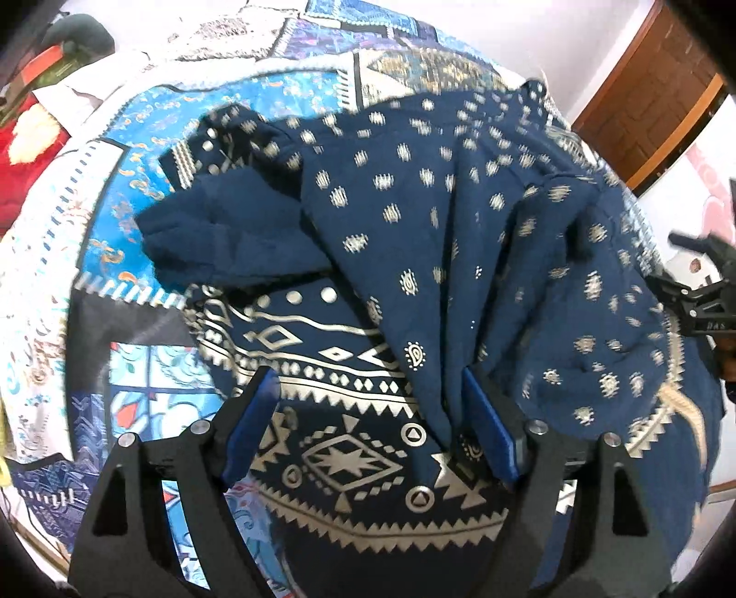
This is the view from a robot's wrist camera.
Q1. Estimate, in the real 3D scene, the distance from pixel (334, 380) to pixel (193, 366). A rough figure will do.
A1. Around 10 centimetres

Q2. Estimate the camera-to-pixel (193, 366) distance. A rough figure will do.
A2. Around 15 centimetres

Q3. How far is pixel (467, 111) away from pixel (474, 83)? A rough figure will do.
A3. Around 13 centimetres

